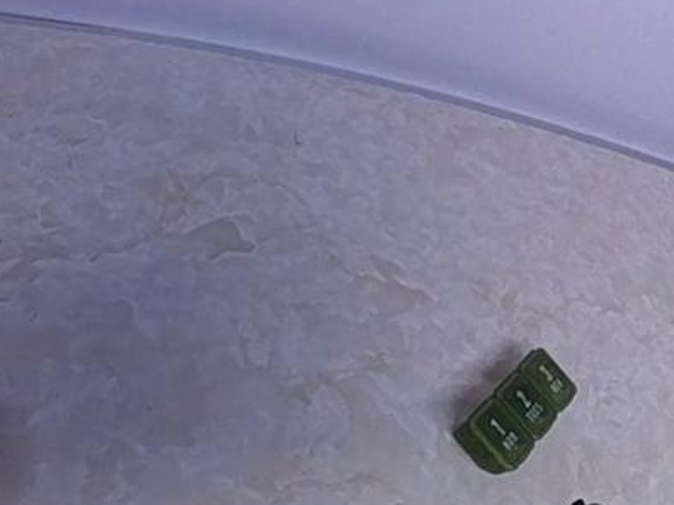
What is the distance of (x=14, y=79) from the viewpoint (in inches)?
15.08

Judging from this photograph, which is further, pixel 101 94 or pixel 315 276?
pixel 101 94

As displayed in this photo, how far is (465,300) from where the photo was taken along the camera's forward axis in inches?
16.18

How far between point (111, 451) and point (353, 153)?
28.3cm

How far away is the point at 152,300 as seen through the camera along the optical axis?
1.069 ft

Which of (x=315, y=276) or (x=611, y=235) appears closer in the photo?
(x=315, y=276)

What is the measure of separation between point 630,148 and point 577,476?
1.530 ft

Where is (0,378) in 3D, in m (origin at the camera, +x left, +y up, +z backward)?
(0.170, -0.064, -0.268)

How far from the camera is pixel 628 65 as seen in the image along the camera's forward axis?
1.892 feet

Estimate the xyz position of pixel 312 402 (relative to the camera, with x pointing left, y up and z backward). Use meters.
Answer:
(0.013, -0.083, -0.326)

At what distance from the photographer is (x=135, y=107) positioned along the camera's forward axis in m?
0.406

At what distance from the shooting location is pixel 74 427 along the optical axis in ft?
0.881

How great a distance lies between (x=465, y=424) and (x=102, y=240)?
0.776 ft

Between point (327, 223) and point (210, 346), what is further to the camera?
point (327, 223)

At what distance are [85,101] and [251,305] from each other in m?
0.195

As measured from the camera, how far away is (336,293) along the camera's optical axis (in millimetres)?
374

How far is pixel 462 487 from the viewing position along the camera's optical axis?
32.5 cm

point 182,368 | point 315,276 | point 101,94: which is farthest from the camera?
point 101,94

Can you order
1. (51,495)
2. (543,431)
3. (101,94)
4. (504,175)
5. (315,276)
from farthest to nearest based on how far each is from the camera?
1. (504,175)
2. (101,94)
3. (315,276)
4. (543,431)
5. (51,495)

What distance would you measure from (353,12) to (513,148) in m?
0.194

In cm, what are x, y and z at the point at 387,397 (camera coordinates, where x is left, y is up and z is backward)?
(-3.0, -8.4, -34.4)

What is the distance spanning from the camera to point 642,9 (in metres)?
0.517

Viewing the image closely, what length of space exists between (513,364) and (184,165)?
25.9cm
